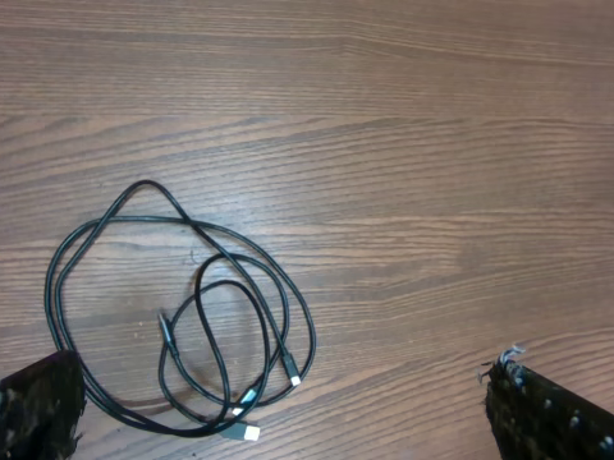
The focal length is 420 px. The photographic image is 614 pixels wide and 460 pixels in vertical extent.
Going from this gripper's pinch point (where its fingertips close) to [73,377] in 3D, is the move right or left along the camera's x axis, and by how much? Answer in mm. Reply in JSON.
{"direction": "left", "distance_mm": 47}

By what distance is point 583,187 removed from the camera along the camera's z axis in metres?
0.581

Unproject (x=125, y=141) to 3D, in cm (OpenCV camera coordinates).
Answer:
(-17.9, -8.8, 40.4)

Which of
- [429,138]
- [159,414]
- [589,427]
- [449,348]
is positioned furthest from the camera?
[429,138]

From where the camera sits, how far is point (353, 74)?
19.47 inches

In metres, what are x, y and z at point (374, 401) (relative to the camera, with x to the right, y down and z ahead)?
(0.071, 0.184, 0.445)

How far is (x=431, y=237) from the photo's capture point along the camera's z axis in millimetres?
496

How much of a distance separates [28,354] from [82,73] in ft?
0.884

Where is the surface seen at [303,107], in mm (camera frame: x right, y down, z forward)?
(-4, -138, 469)

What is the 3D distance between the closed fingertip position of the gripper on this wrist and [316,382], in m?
0.357

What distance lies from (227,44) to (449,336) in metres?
0.414

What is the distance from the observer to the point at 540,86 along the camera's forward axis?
0.584 metres

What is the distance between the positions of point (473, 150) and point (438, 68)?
0.114 meters

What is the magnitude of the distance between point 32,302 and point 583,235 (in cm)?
65.4

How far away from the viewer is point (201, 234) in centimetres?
40.8

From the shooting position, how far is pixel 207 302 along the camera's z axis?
40.7 cm

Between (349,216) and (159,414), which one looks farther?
(349,216)

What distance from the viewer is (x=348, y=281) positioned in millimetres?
456

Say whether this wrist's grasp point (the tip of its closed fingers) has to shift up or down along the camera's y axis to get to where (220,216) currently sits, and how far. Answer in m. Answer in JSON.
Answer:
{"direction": "up", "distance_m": 0.048}

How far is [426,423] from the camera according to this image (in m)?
0.461

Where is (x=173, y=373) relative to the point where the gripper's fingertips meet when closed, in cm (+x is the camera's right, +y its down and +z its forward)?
(-12.2, 10.2, 29.3)

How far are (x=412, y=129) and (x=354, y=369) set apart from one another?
0.948 ft

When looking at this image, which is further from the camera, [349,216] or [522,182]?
[522,182]

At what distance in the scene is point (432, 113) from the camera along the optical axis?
1.711ft

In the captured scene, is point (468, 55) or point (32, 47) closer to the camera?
point (32, 47)

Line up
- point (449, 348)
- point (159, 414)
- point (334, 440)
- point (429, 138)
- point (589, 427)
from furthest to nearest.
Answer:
point (429, 138) > point (449, 348) > point (334, 440) > point (159, 414) > point (589, 427)

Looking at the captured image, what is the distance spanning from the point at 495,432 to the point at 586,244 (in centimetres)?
57.8
